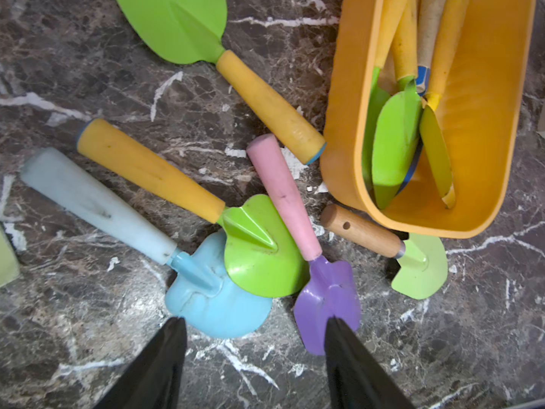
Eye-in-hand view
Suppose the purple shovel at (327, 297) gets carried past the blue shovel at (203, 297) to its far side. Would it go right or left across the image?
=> Left
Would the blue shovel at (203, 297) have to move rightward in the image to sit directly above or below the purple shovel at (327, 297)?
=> Yes
